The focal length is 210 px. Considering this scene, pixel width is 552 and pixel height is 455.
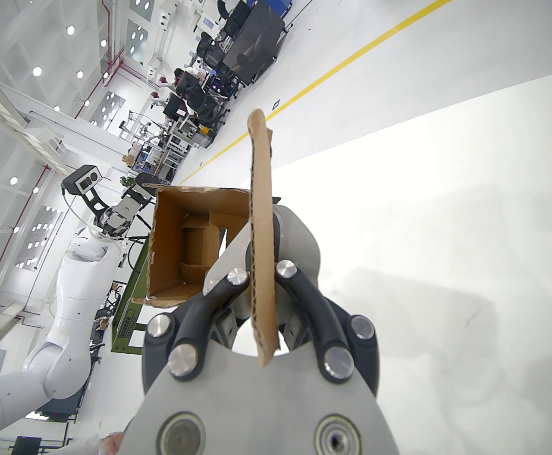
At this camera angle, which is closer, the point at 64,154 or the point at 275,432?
the point at 275,432

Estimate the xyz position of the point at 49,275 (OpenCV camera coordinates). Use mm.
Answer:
(-5382, 1355, 4811)

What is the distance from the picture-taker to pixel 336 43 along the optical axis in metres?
1.833

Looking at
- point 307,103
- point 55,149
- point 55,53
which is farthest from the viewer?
point 55,149

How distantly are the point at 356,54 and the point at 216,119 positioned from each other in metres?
3.067

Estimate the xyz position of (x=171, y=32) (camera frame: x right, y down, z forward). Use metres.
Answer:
(-2.399, -4.798, 4.911)

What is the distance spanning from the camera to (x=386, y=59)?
1260mm

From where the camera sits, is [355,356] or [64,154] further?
[64,154]

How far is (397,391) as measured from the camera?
22.5cm

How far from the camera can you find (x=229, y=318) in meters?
0.080

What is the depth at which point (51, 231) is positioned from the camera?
499.3cm

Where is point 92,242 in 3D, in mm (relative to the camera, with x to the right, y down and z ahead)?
(-361, 46, 416)

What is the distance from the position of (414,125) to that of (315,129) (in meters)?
1.427

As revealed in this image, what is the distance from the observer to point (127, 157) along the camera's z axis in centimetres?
460.0

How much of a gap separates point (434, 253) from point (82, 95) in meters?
7.465

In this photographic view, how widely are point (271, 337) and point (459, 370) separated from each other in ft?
0.851

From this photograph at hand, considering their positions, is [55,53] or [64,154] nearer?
[55,53]

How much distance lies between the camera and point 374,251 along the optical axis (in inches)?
12.18

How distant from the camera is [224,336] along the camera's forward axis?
0.077 m

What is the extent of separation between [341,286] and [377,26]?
207.8cm

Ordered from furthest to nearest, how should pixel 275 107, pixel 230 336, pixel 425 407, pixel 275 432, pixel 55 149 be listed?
1. pixel 55 149
2. pixel 275 107
3. pixel 425 407
4. pixel 230 336
5. pixel 275 432

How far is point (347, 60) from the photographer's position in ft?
5.236

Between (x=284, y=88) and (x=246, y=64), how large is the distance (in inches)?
41.13
